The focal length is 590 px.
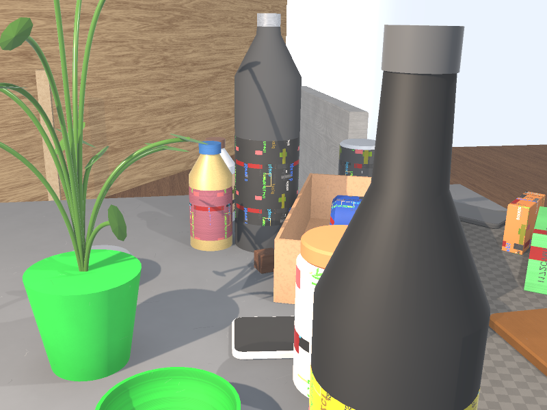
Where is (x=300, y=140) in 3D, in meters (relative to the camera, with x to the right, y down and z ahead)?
(0.127, -0.304, 2.758)

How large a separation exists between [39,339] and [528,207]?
0.624 meters

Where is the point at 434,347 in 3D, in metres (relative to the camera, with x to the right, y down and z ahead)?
(0.062, 0.055, 0.225)

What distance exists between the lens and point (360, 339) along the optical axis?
23.1 centimetres

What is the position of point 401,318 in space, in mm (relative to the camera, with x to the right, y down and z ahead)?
(49, 44, 225)

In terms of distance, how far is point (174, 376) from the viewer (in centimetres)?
47.0

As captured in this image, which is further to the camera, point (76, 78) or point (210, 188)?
point (210, 188)

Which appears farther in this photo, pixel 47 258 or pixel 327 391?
pixel 47 258

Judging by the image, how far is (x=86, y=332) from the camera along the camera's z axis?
1.601ft

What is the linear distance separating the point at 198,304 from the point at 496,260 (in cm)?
40.8

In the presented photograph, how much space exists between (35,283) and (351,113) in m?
1.682

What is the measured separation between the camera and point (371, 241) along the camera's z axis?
23.4 cm

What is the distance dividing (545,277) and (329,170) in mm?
1660

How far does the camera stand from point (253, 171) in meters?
0.767

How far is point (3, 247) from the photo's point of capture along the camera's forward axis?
805 millimetres

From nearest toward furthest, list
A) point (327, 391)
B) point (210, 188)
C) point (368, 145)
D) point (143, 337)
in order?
point (327, 391)
point (143, 337)
point (210, 188)
point (368, 145)

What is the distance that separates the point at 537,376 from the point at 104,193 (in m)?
0.418

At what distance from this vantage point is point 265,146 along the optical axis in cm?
75.3

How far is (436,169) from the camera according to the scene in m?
0.228

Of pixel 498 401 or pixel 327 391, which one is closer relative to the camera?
pixel 327 391

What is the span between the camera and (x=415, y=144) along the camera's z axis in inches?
8.83

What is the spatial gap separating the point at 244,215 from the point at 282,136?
12.1cm

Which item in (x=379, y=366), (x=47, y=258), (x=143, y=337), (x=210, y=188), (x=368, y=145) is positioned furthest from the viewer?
(x=368, y=145)
